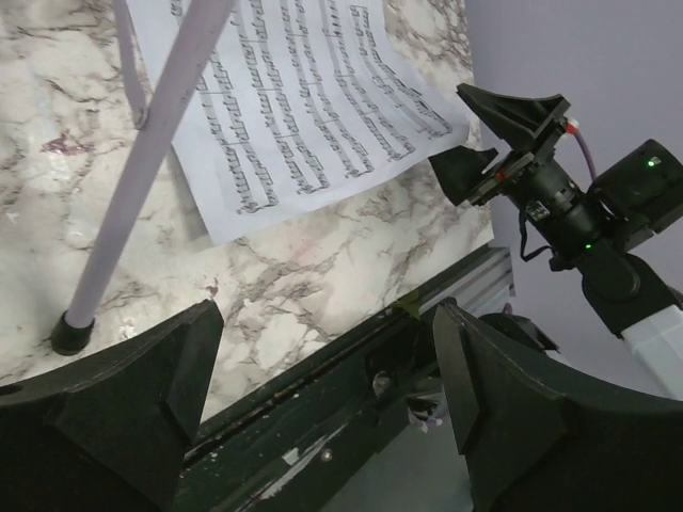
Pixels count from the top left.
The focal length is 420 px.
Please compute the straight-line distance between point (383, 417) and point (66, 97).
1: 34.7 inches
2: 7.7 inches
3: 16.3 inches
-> 3: 16.3 inches
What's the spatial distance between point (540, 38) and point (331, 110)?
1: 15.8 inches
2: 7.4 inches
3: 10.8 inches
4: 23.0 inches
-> 1: 15.8 inches
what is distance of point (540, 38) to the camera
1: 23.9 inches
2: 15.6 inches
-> 1: 23.9 inches
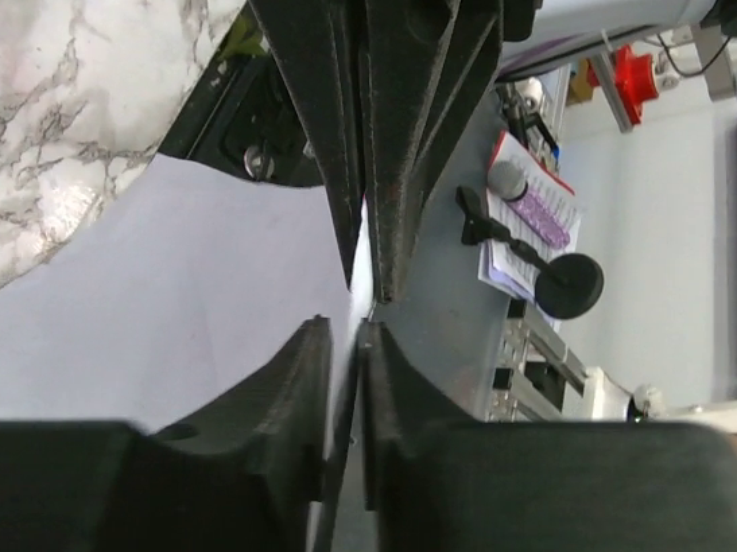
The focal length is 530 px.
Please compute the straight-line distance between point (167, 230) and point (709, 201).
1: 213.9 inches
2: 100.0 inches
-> 2: 100.0 inches
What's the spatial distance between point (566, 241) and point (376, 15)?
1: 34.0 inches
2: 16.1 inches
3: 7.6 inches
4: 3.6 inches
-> 1: 34.0 inches
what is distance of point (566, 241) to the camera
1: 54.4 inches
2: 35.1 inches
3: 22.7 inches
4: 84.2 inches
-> 2: 35.1 inches
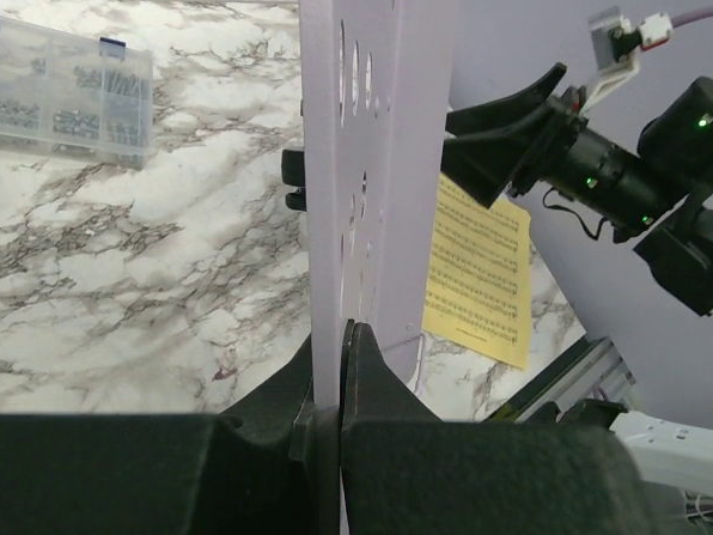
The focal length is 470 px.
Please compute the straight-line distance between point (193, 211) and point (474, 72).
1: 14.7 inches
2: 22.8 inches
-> 2: 22.8 inches
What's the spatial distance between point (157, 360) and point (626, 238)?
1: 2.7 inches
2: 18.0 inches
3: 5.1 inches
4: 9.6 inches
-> 2: 18.0 inches
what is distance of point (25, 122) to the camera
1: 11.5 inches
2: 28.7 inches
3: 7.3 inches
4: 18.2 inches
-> 4: 18.2 inches
